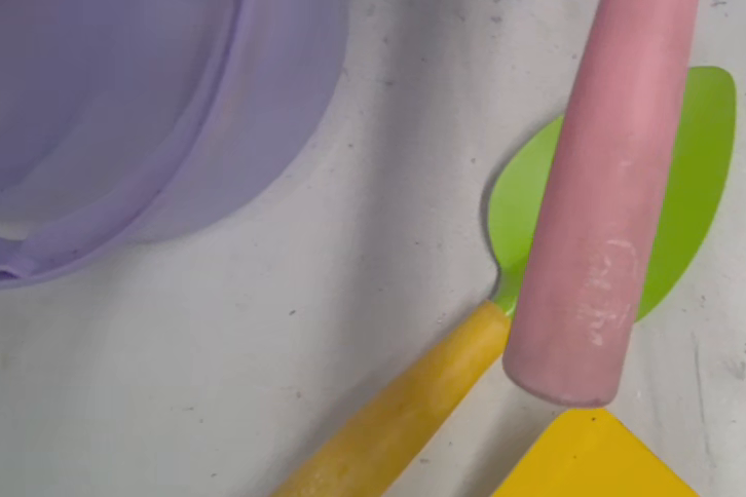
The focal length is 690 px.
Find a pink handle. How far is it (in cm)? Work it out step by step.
Pixel: (621, 120)
Endpoints: (566, 111), (674, 138)
Apparent size = √((674 − 566)² + (138 − 111)²) = 111 px
True size ≈ 2.2 cm
Distance from the camera = focal length × true size ÷ apparent size = 690 × 2.2 ÷ 111 = 13.7 cm
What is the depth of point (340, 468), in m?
0.220
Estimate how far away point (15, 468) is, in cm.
24.2
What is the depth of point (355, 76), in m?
0.264
